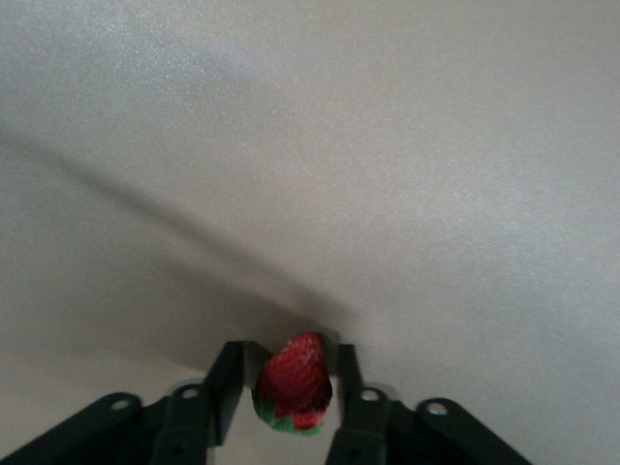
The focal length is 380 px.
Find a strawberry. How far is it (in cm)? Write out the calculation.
Pixel: (292, 394)
Endpoints: (278, 429), (314, 333)
Size in the image = √((314 - 278)² + (429 - 333)²) = 103 px
True size ≈ 3.8 cm
Distance = focal length · true size / size in the image = 380 · 3.8 / 103 = 14.0 cm
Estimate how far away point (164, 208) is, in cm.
14.3
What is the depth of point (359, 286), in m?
0.151
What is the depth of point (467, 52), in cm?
13.5
